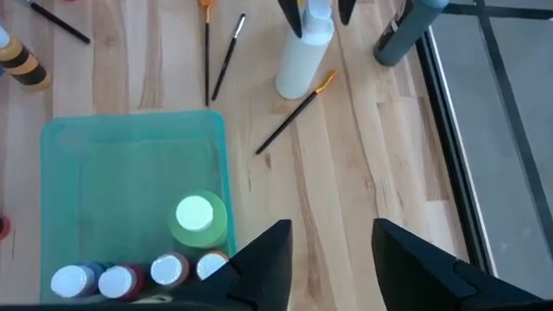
the small yellow-and-black bottle near 7,51 horizontal side vs hand - left
the small yellow-and-black bottle near 7,51 ahead of fingertips along the approach axis - 27.0 cm
wrist image vertical delta from the gripper's centerline to the small yellow-and-black bottle near 7,51 - up 6.1 cm
